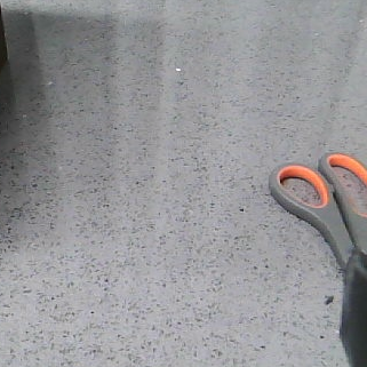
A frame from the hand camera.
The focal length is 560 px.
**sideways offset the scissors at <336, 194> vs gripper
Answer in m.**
0.131 m to the right to line up with the scissors at <336, 194>.

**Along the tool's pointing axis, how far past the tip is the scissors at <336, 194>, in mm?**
It's 253 mm.

